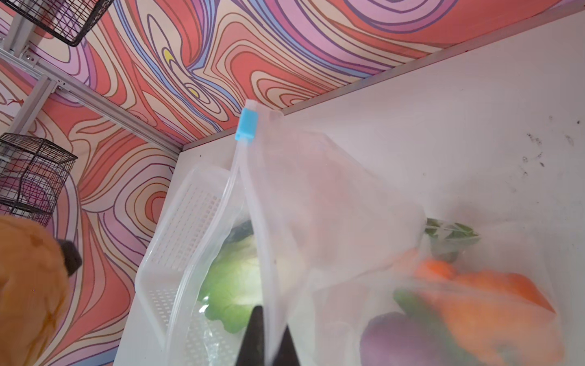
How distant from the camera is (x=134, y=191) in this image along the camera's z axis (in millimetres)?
779

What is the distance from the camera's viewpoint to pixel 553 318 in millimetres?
263

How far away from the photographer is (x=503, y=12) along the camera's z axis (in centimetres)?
40.7

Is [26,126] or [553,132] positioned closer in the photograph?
[553,132]

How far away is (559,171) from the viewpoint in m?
0.316

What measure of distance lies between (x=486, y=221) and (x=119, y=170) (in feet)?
2.737

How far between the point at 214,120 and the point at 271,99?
0.202 meters

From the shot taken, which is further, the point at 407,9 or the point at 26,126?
the point at 26,126

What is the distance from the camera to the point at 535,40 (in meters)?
0.377

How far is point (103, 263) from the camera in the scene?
2.293ft

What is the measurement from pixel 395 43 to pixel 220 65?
0.346m

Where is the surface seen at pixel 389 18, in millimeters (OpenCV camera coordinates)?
(152, -247, 433)

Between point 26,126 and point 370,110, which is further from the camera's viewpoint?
point 26,126

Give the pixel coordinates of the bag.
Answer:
(336, 194)

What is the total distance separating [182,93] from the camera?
0.660 m

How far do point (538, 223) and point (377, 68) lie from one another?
0.333m

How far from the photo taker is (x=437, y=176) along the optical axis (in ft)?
1.255

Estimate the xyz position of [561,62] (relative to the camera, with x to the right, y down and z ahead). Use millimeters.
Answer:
(321, -137, 351)
